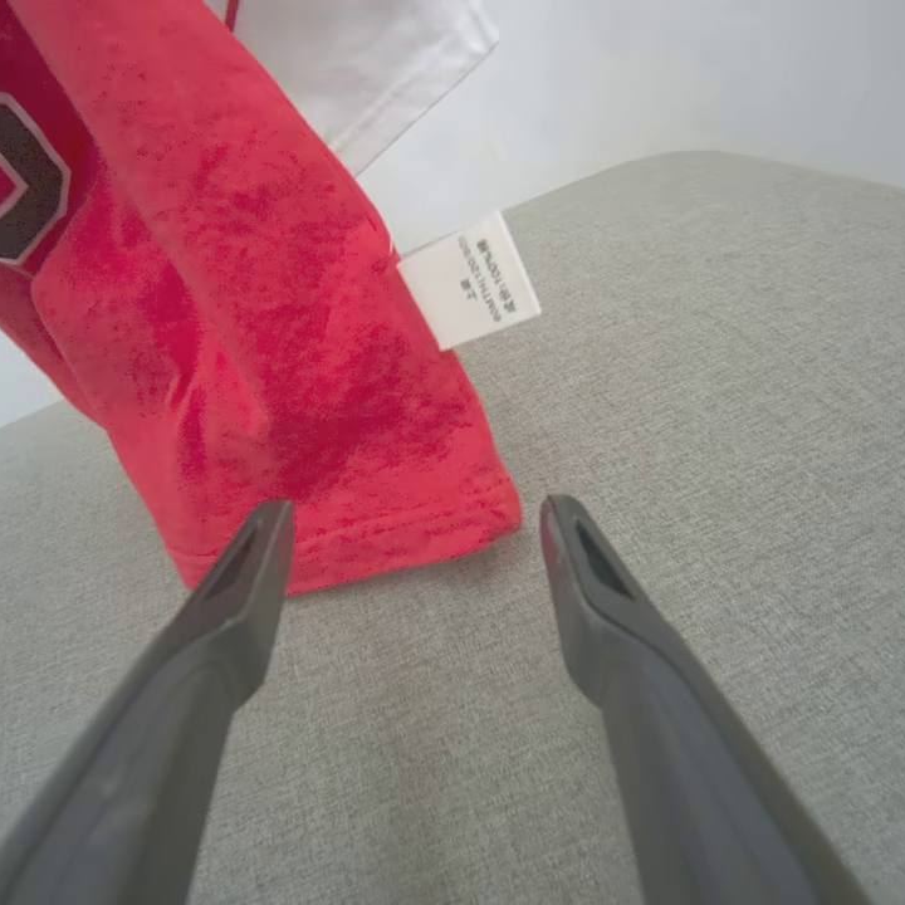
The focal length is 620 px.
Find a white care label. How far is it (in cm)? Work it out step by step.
Location: (469, 278)
Edges: (420, 308), (522, 261)
Size in the image = √((522 - 420)² + (308 - 261)²) = 112 px
Real size ≈ 2.9 cm
Distance = focal length · real size / size in the image = 620 · 2.9 / 112 = 16.1 cm
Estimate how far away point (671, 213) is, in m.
0.350
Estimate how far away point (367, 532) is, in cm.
19.8
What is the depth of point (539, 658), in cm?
17.2
